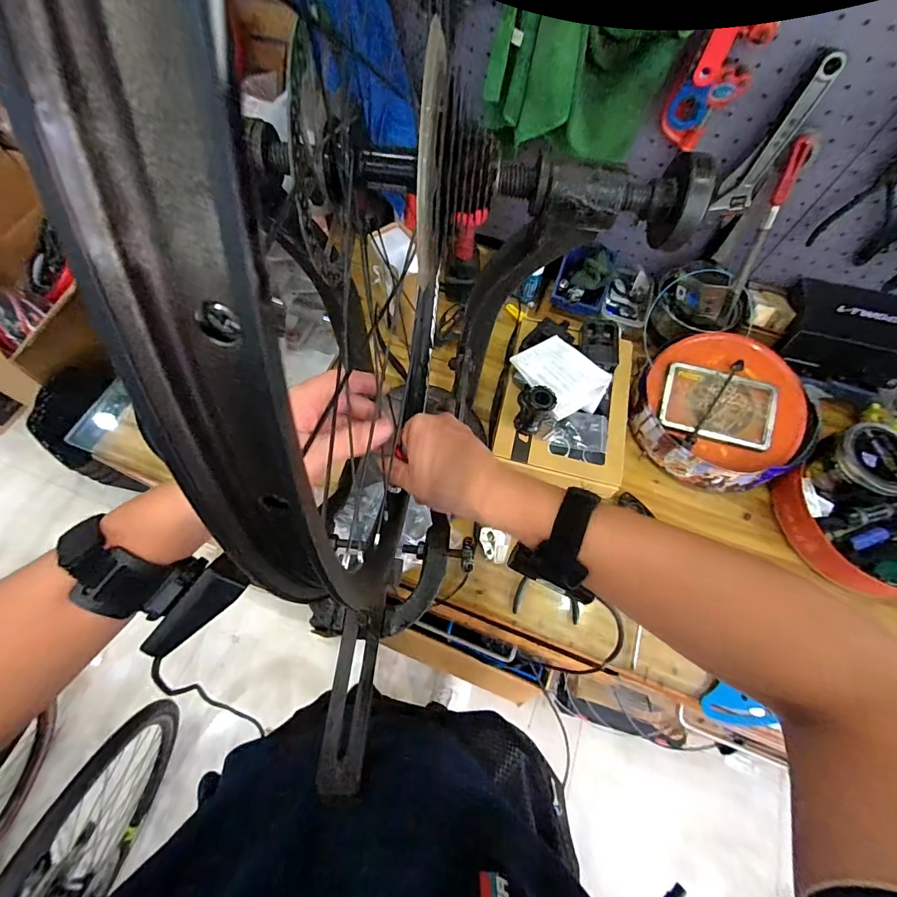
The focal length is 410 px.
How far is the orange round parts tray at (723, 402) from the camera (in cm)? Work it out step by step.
Opposite edges: (628, 419), (818, 419)
Physical span across the line of sight ≈ 33.6 cm
Apparent span = 818 − 628 = 190 px
Depth = focal length × physical span / apparent span = 410 × 33.6 / 190 = 72.5 cm
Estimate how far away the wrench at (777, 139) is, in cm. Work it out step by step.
Opposite edges: (835, 50), (721, 214)
Physical span across the line of sight ≈ 29.2 cm
Apparent span = √((835 − 721)² + (214 − 50)²) = 200 px
Depth = focal length × physical span / apparent span = 410 × 29.2 / 200 = 59.9 cm
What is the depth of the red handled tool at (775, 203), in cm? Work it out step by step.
Opposite edges: (812, 134), (729, 300)
Physical span across the line of sight ≈ 30.8 cm
Apparent span = √((812 − 729)² + (300 − 134)²) = 186 px
Depth = focal length × physical span / apparent span = 410 × 30.8 / 186 = 67.9 cm
